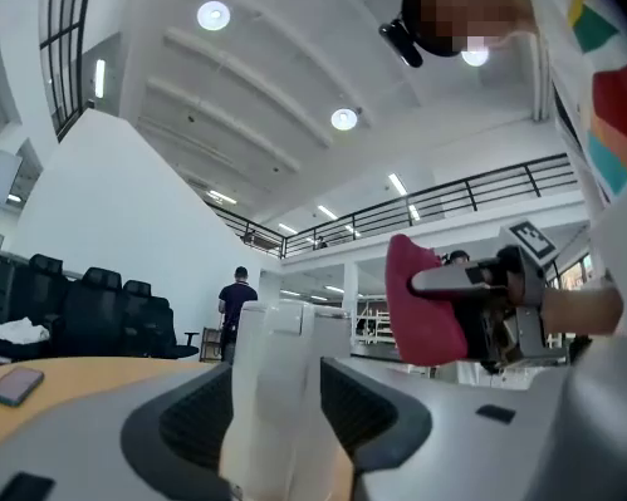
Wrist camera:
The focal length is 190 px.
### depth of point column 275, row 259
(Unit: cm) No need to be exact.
622 centimetres.

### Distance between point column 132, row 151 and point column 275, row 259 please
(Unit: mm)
4869 millimetres.

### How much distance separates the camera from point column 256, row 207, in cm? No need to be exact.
864 centimetres.

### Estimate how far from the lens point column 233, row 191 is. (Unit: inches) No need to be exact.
313 inches.

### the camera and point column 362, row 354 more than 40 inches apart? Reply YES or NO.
YES.

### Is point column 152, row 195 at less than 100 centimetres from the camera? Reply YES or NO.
NO.

